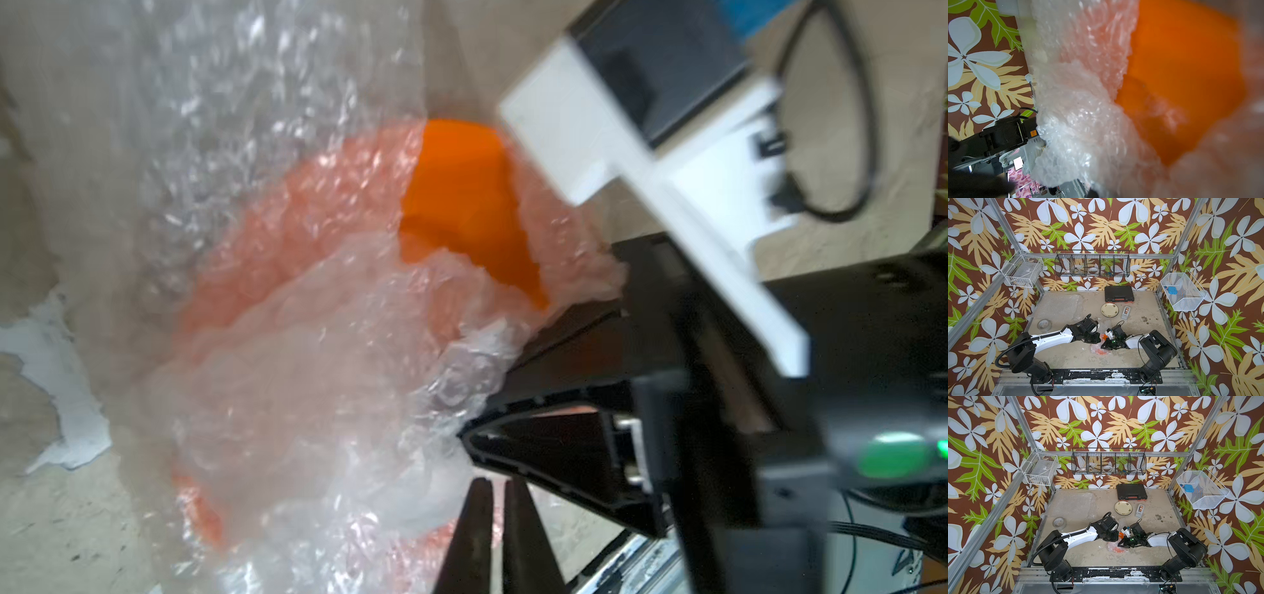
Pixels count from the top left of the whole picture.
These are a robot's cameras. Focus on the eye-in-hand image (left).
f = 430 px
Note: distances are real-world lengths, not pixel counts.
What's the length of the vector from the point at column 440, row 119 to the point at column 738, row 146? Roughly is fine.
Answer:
92 mm
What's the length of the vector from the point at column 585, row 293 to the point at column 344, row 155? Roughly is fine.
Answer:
90 mm
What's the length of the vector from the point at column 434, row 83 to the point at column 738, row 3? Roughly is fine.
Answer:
91 mm
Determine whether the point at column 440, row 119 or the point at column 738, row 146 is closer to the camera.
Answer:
the point at column 738, row 146
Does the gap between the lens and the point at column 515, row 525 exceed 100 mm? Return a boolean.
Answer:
false
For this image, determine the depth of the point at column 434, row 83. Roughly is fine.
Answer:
140 mm
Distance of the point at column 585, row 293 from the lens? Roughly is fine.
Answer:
149 mm
